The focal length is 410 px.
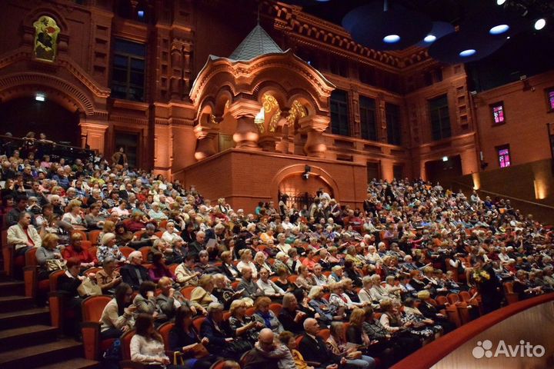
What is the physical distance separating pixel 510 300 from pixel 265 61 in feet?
32.1

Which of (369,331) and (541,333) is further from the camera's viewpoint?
(541,333)

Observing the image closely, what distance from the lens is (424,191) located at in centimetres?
1847

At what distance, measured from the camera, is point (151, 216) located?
29.9 ft

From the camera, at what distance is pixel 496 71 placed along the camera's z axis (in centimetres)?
2127

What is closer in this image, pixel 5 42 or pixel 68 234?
pixel 68 234

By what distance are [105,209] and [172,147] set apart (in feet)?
22.2

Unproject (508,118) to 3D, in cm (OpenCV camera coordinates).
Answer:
(1152, -332, 2066)

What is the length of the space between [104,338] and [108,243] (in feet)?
6.79

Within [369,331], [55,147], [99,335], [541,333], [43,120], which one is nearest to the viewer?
[99,335]

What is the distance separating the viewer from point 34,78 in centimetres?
1343

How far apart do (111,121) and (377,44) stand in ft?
37.2

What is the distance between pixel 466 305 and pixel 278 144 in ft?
35.0

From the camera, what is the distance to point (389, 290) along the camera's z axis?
7.29 meters

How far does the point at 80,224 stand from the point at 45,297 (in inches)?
99.9

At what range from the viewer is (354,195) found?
15016mm

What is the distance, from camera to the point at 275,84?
46.1 feet

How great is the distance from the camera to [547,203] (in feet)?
59.3

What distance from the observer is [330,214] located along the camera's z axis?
1253 centimetres

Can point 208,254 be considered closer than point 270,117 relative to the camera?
Yes

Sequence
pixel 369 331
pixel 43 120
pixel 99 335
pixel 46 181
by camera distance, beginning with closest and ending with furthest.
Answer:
pixel 99 335 < pixel 369 331 < pixel 46 181 < pixel 43 120

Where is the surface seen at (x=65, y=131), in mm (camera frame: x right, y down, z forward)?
(-7580, -1885, 14820)

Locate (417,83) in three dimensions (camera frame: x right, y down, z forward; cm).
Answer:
(812, -585, 2397)
